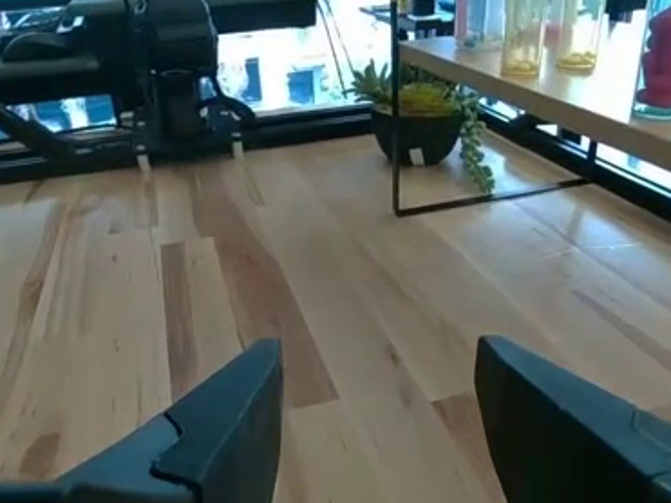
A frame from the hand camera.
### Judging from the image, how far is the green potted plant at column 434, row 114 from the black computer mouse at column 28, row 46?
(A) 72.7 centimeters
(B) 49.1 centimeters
(A)

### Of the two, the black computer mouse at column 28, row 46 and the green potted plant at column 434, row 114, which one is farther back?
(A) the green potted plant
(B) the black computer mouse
(B)

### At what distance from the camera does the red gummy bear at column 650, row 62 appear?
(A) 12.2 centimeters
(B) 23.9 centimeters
(B)

